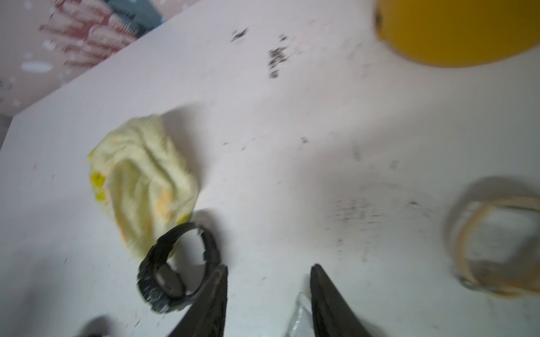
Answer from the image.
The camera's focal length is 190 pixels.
To bring the jaws onto the chunky black watch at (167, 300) vertically in the wrist view, the gripper should travel 9.1 centimeters down.
From the end effector fingertips to the yellow cloth at (145, 187) it is 19.9 centimeters.
The forward distance from the fingertips along the gripper's axis to the chunky black watch is 4.0 centimeters.
Laterally, the chunky black watch lies away from the gripper tips by 9.3 centimeters left.
